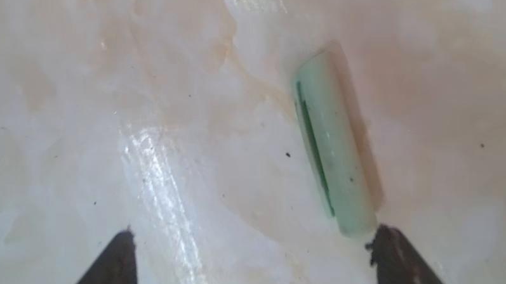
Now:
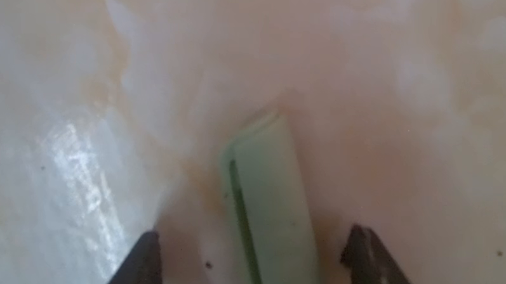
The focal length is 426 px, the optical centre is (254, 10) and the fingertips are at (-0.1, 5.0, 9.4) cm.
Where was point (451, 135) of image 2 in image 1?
[439, 65]
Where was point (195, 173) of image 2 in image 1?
[277, 95]
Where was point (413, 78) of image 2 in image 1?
[410, 29]
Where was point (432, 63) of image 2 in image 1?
[422, 19]
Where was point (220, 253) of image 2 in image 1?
[295, 144]
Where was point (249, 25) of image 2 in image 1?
[305, 4]
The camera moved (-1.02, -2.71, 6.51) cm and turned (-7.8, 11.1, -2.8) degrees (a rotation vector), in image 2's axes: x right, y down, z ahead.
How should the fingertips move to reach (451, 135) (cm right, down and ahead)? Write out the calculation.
In image 1: (439, 65)
Lens distortion: small
With the camera's turn undone = (439, 65) rotated by (7.8, -11.1, 2.8) degrees = (345, 11)
Shift in y = 11 − 135 = -124 px
Pixels from centre = 11 − 10 = 1 px
Depth = (focal length × move down − pixels from centre × move ahead) / shift = (426 × (-2.71) − 1 × 6.51) / (-124) = (-1154.46 − 6.51) / (-124) = -1160.97 / (-124) = 9.4 cm
Right of the camera = (x − centre x) × depth / focal length = (451 − 254) × 9.4 / 426 = 4.3 cm
Down from the camera = (y − centre y) × depth / focal length = (135 − 10) × 9.4 / 426 = 2.8 cm
From the fingertips = (right, down, depth) − fingertips = (4.3, 2.8, 9.4) − (-0.1, 5.0, 9.4) = (4.4, -2.2, 0.0) cm
Between the fingers? no
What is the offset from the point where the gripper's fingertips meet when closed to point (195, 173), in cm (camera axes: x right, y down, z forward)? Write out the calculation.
In image 1: (277, 95)
Lens distortion: small
With the camera's turn undone = (277, 95) rotated by (7.8, -11.1, 2.8) degrees = (192, 35)
Shift in y = 35 − 173 = -138 px
Pixels from centre = 35 − 10 = 25 px
Depth = (focal length × move down − pixels from centre × move ahead) / shift = (426 × (-2.71) − 25 × 6.51) / (-138) = (-1154.46 − 162.75) / (-138) = -1317.21 / (-138) = 9.5 cm
Right of the camera ≈ -1.3 cm
Down from the camera ≈ 3.4 cm
From the fingertips = (right, down, depth) − fingertips = (-1.3, 3.4, 9.5) − (-0.1, 5.0, 9.4) = (-1.2, -1.6, 0.1) cm
Between the fingers? maybe
